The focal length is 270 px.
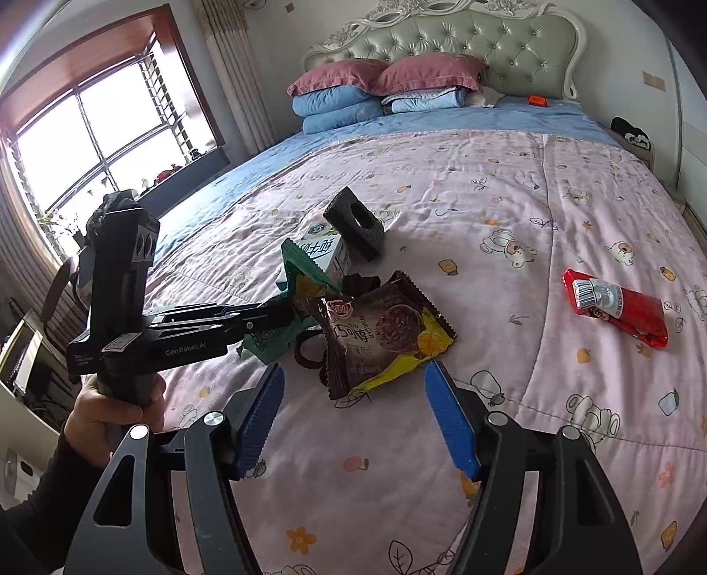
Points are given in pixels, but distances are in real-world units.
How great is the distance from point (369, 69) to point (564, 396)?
173.5cm

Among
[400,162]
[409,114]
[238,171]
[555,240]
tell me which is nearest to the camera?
[555,240]

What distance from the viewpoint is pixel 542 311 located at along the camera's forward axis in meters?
0.167

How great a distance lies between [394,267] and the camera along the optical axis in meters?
0.255

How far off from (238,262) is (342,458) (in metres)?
0.311

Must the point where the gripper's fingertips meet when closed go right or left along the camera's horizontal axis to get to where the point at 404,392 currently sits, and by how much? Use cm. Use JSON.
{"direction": "right", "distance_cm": 3.2}

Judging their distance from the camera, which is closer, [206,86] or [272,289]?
[272,289]

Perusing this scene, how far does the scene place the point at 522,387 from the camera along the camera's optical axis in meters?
0.135

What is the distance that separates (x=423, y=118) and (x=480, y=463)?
1232 mm

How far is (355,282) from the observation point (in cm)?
22.5

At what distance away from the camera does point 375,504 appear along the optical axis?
115 millimetres

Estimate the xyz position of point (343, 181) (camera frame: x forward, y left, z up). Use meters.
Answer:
(0.507, 0.018, 0.232)

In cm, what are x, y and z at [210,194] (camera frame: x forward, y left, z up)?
(104.0, 63.8, 46.3)

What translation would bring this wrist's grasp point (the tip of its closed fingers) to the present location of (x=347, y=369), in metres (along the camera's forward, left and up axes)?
(0.031, 0.004, -0.007)

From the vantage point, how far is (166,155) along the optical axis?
6.455ft

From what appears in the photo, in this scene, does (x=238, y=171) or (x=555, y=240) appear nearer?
(x=555, y=240)

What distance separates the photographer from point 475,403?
0.278ft

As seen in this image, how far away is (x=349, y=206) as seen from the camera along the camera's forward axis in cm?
26.3

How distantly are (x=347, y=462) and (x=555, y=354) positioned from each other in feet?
0.490

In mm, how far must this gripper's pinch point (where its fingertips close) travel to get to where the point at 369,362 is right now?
34

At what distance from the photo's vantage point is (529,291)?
0.183 metres

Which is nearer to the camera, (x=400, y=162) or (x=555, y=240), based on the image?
(x=555, y=240)

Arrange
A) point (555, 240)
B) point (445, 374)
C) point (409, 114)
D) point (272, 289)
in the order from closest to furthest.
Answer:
point (445, 374) < point (555, 240) < point (272, 289) < point (409, 114)

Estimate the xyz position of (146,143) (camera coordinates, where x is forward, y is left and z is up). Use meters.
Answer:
(1.767, 2.018, 1.519)

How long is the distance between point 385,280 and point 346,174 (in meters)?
0.380

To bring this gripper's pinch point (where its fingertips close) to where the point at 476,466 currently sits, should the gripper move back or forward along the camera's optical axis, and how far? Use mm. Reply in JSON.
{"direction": "back", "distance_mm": 69}

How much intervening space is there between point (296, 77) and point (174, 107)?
1.312 metres
